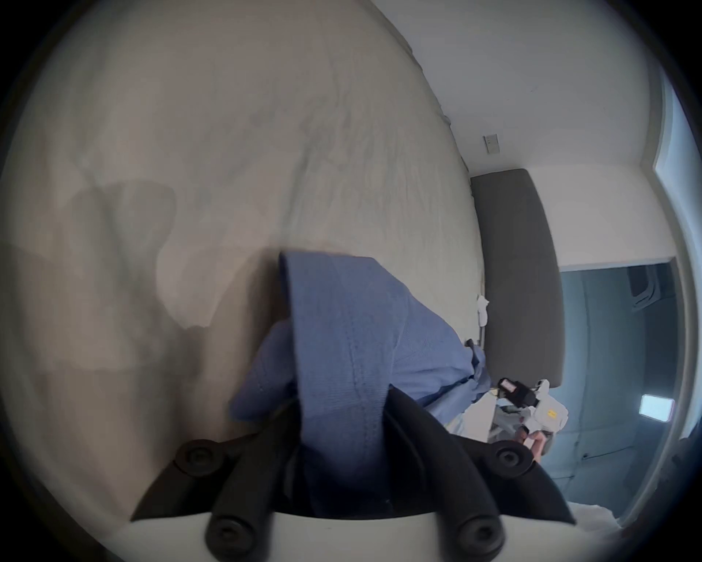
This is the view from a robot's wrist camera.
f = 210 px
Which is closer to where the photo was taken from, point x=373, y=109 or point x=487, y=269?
point x=373, y=109
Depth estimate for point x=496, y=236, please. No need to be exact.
111 centimetres
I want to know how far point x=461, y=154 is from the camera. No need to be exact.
122 centimetres
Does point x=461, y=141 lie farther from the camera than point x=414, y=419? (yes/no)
yes
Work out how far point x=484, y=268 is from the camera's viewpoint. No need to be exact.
112 centimetres
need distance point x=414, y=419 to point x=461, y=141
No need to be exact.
165 centimetres
